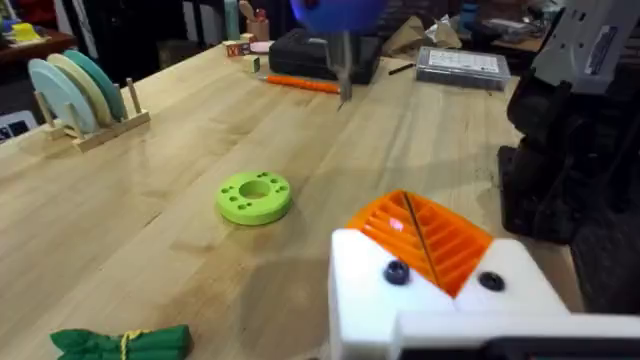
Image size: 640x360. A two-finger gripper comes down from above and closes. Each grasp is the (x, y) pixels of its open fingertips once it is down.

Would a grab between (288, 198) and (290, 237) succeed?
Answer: No

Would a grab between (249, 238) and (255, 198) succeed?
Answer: Yes

